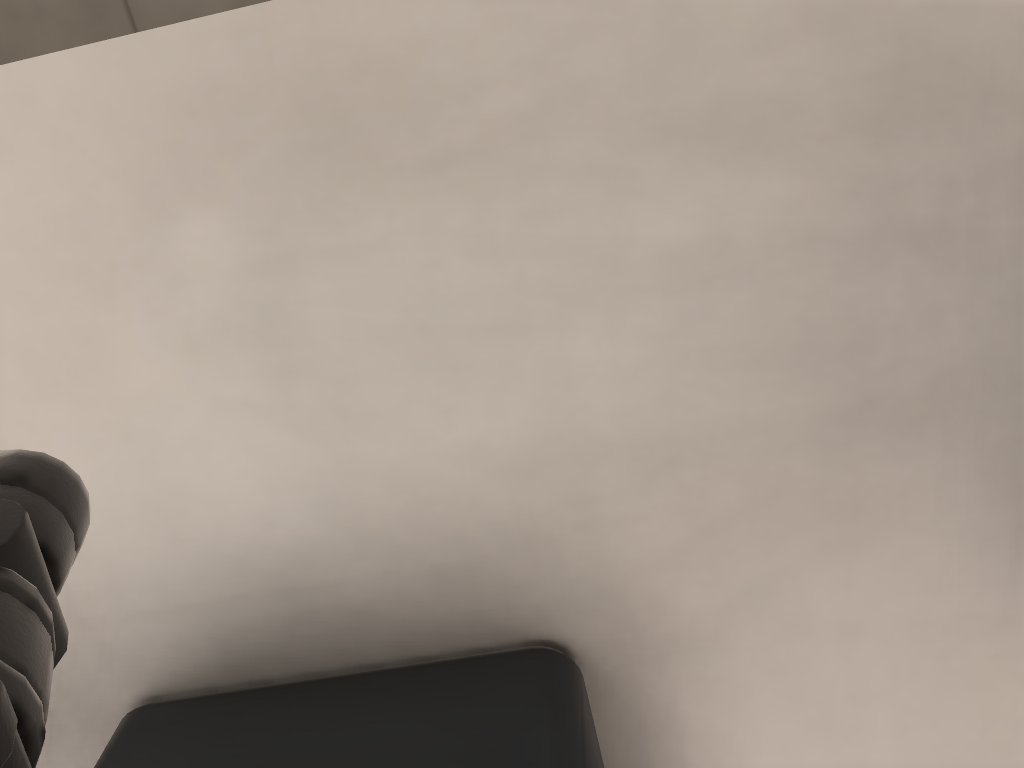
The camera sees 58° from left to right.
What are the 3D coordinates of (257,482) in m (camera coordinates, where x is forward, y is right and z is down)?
(0.212, -0.058, 0.022)

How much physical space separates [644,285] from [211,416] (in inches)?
3.88

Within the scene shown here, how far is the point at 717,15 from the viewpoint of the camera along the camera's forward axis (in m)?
0.17

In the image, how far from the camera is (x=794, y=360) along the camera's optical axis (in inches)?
7.67

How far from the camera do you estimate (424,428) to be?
20.5cm

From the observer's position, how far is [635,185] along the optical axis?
7.15 inches

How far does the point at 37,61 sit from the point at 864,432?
182 millimetres

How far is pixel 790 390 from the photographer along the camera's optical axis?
0.20m

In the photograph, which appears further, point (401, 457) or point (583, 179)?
point (401, 457)

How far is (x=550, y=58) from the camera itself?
17.3 cm

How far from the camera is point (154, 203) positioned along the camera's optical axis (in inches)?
7.36

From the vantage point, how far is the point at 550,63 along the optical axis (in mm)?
173

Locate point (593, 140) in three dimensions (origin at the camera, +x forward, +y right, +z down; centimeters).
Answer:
(17.8, 1.6, -4.7)

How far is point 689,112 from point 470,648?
0.14 meters

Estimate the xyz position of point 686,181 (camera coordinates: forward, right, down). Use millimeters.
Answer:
(181, 34, -39)

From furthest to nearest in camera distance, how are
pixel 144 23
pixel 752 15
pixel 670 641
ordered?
pixel 144 23 → pixel 670 641 → pixel 752 15

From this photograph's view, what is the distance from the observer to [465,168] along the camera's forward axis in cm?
18.2

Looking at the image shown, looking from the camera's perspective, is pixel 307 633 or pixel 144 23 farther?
pixel 144 23

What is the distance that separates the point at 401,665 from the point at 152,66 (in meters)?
0.14

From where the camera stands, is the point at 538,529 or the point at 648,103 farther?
the point at 538,529

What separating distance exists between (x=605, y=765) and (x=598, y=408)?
10.2cm

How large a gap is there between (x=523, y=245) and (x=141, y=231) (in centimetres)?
7.8

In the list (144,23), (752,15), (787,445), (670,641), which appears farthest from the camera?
(144,23)
